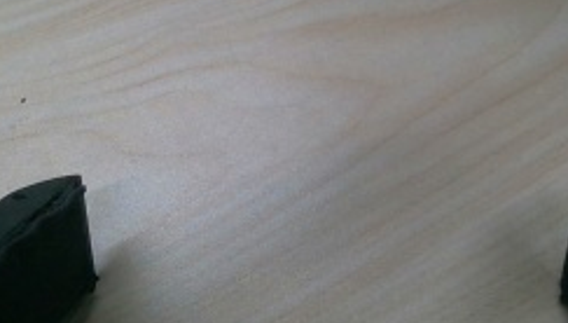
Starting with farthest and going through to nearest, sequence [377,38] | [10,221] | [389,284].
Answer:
[377,38]
[389,284]
[10,221]

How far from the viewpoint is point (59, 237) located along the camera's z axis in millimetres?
76

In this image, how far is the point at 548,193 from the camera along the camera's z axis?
105mm

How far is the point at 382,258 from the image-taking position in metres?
0.099

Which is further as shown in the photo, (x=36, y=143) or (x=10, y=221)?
(x=36, y=143)

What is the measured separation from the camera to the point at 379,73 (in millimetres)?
119

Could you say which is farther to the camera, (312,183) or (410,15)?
(410,15)

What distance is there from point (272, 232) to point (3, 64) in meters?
0.077

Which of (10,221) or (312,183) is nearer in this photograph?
(10,221)

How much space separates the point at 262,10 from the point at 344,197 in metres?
0.054

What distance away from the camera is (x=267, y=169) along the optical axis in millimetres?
108

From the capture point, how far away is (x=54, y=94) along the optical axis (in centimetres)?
11.7

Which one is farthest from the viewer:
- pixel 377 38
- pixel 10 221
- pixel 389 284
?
pixel 377 38

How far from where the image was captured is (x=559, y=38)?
12.4cm

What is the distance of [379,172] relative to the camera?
4.22 inches

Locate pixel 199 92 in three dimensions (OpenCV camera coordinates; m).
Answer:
(-0.019, -0.016, 0.117)

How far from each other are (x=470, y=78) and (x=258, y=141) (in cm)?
5.2

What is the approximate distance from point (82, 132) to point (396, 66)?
73 mm

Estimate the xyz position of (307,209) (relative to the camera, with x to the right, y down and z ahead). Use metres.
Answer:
(0.005, 0.010, 0.103)

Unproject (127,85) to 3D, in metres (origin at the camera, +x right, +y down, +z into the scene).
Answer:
(-0.036, -0.018, 0.118)

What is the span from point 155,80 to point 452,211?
7.2cm

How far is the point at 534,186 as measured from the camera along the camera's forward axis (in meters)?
0.106

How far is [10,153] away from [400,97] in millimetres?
87
